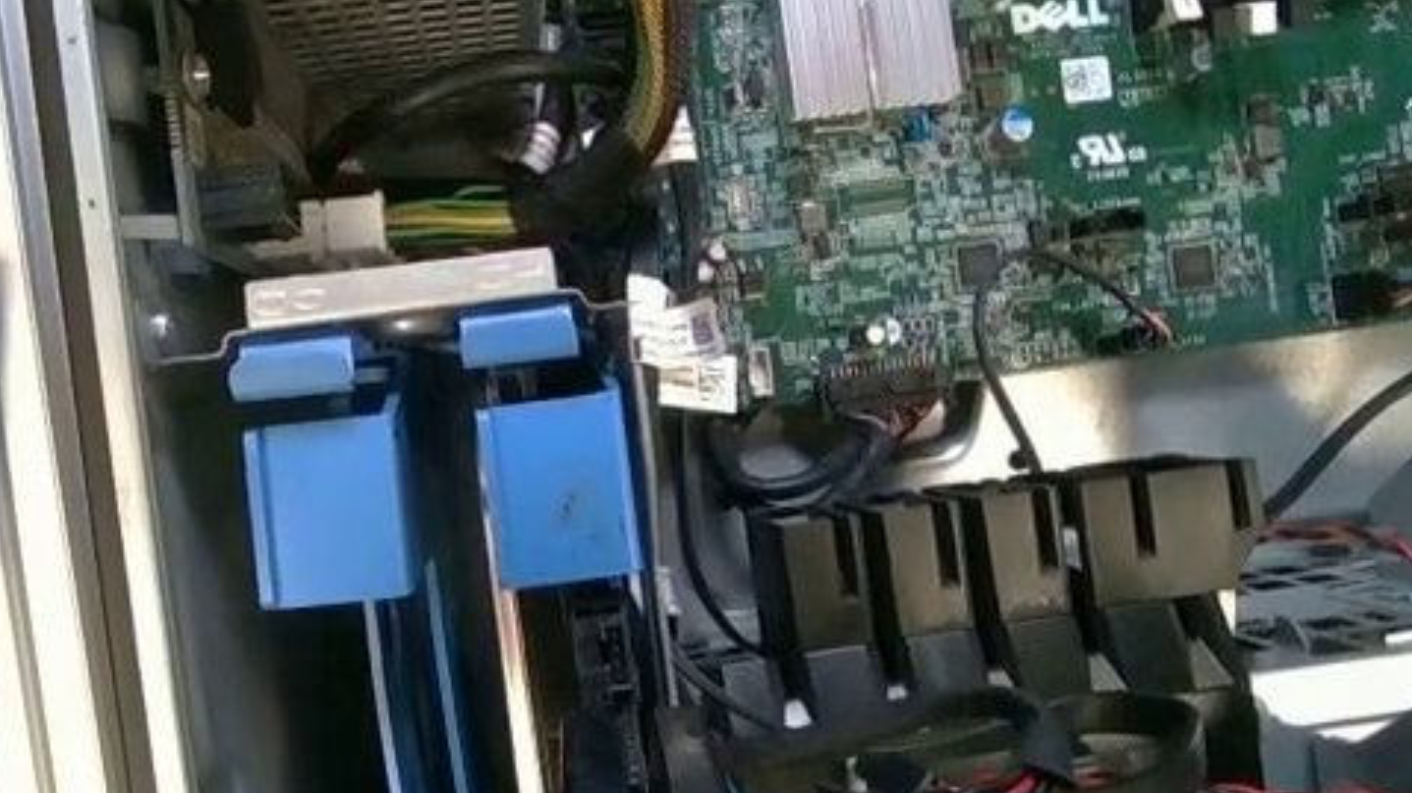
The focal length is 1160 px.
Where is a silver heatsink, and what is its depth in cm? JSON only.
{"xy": [865, 22], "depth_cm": 29.9}
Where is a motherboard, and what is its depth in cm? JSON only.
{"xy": [1089, 1], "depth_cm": 31.0}
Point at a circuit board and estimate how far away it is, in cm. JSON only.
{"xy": [859, 231], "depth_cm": 30.8}
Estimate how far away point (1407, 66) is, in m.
0.313
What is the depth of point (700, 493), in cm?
30.9
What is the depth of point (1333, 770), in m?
0.223
